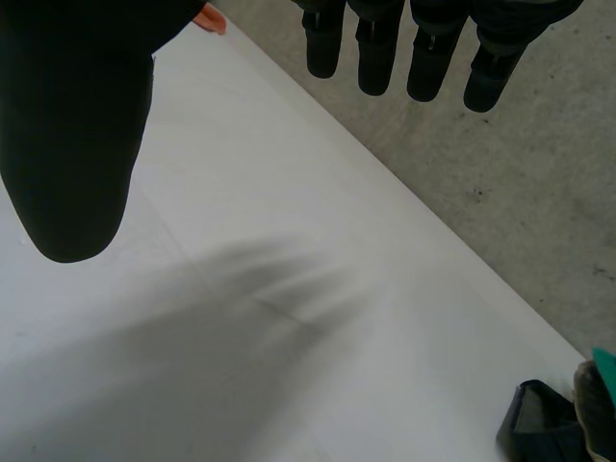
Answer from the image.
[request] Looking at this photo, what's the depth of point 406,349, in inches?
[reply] 11.3 inches
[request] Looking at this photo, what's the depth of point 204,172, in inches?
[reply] 12.0 inches
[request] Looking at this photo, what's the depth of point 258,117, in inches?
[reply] 18.7 inches
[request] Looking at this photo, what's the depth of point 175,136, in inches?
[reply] 12.6 inches
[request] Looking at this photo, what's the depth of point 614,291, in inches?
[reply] 21.4 inches
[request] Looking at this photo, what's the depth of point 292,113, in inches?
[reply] 23.2 inches
